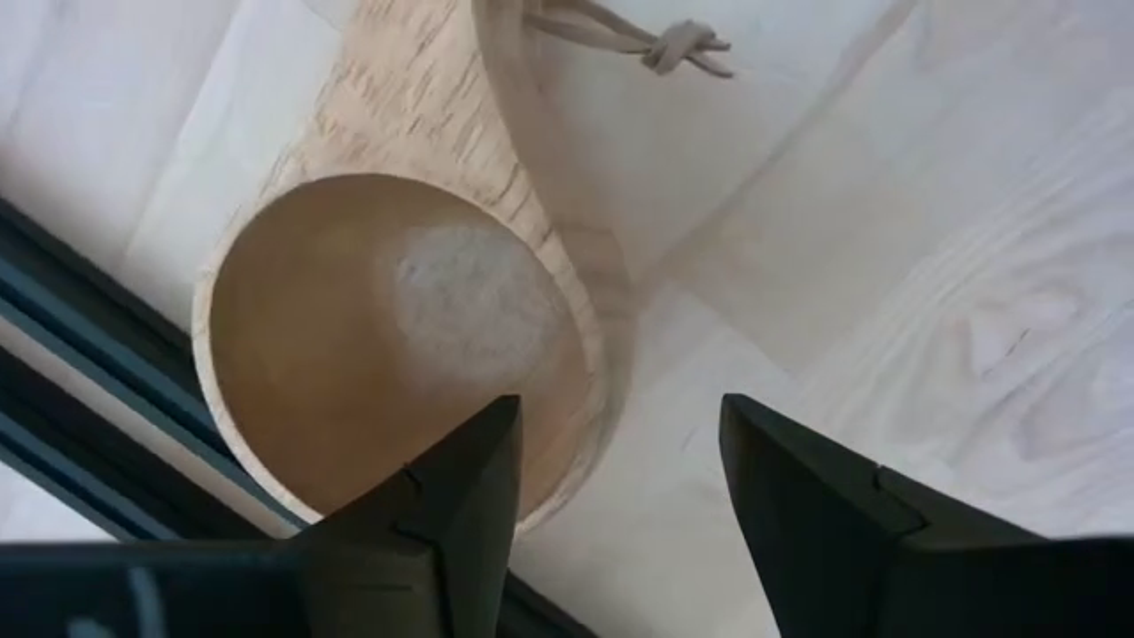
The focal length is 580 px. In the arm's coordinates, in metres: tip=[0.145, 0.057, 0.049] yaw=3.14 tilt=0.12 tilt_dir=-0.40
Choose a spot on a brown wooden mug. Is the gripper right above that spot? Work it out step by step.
Brown wooden mug: pixel (392, 337)
Going straight down, the gripper lands at: (624, 422)
Gap right in the image ≈ -0.073 m
Gap up in the image ≈ -0.006 m, ignoring height (the point only appears above the landing spot because of the viewpoint)
Image right, in the arm's axes = (cos(yaw), sin(yaw)) = (cos(3.14), sin(3.14)) = (-1.000, 0.002)
Image up, in the arm's axes = (-sin(yaw), cos(yaw)) = (-0.002, -1.000)
Move = gap right × image right + gap up × image up = -0.073 × (-1.000, 0.002) + (-0.006) × (-0.002, -1.000) = (0.073, 0.006) m
Target = tip + move = (0.145, 0.057) + (0.073, 0.006) = (0.218, 0.063) m
Length of the move = √(0.073² + 0.006²) = 0.073 m
Lined up (within 0.02 m)? 0.073 ≥ 0.02, so no
